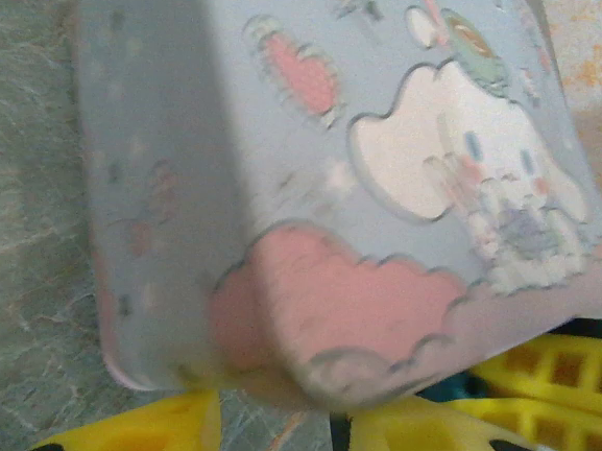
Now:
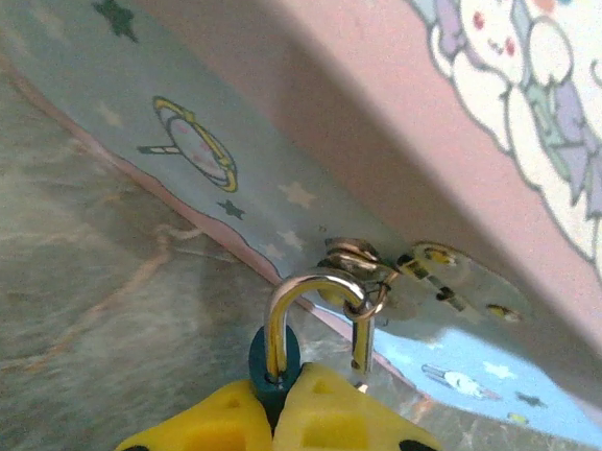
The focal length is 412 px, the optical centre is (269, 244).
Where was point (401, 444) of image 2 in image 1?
on the gripper
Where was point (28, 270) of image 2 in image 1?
out of view
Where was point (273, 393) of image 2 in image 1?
on the gripper
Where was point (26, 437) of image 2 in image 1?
out of view
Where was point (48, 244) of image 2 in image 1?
out of view
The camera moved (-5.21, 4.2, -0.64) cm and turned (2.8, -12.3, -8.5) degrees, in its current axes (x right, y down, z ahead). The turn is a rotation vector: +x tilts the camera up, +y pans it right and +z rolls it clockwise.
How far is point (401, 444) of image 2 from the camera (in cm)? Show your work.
Same point in image 1: it moves with the camera, so can't triangulate
Depth by eye ≈ 6.3 cm
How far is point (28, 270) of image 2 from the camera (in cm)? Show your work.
Same point in image 1: out of view, so can't triangulate
Depth by eye ≈ 8.9 cm
